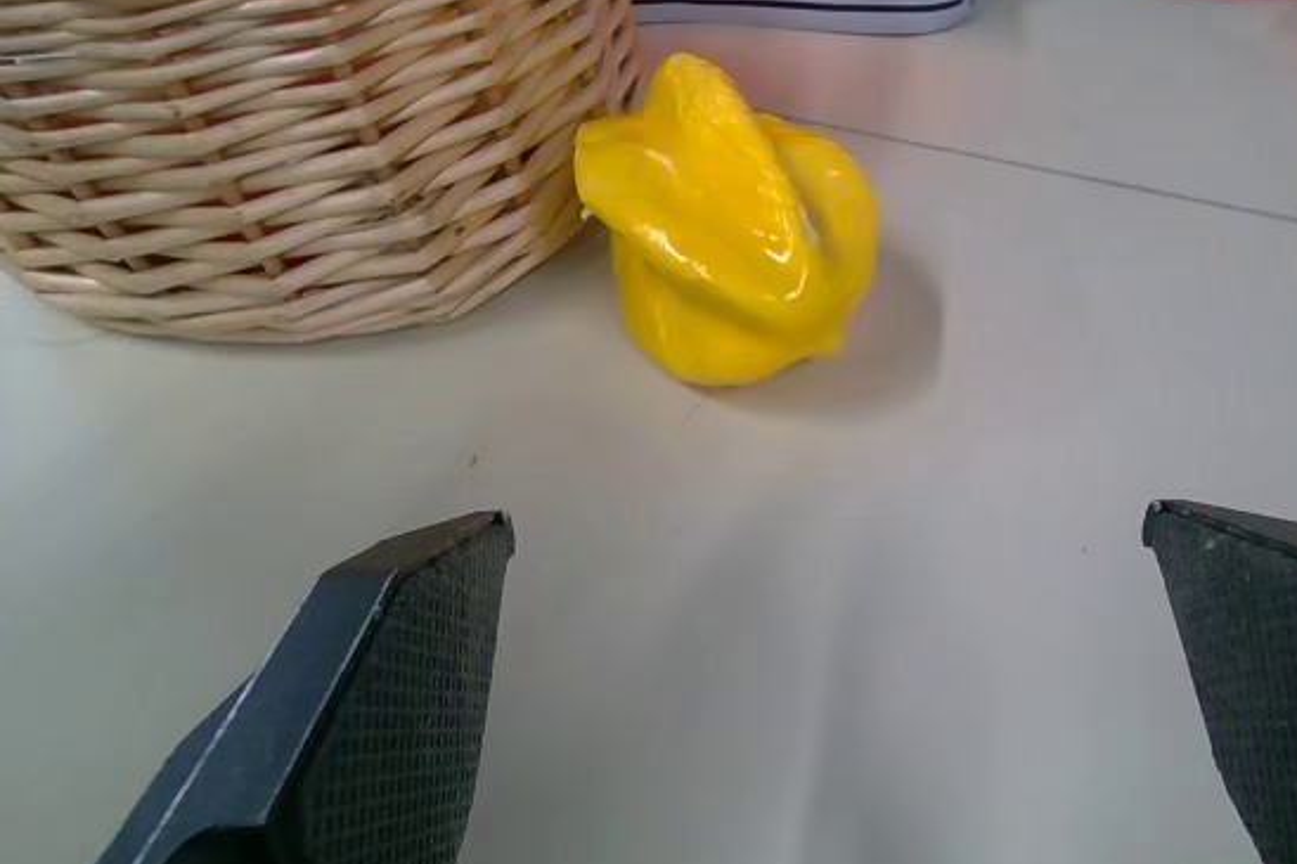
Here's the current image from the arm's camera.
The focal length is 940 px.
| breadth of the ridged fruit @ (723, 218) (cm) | 6.3 |
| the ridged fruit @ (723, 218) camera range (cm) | 20.5 |
